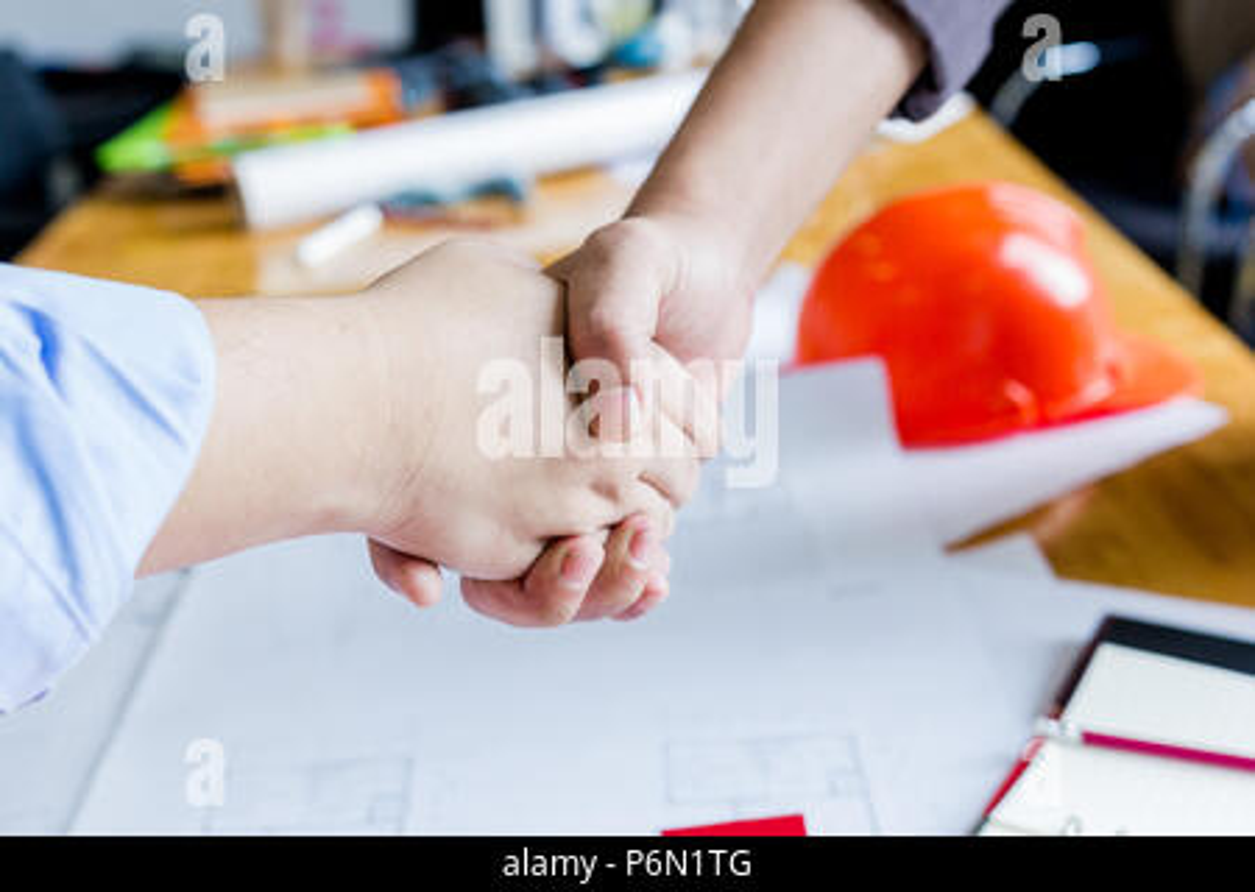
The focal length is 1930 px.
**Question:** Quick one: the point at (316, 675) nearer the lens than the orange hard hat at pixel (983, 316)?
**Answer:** yes

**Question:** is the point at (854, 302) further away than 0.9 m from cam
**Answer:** yes

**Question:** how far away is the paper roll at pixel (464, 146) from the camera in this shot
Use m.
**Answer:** 1.828 m

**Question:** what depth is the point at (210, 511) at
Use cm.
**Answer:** 97.8 cm

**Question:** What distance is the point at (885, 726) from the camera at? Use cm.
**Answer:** 108.1 cm

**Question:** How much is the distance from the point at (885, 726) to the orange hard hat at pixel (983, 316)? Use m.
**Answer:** 0.372 m

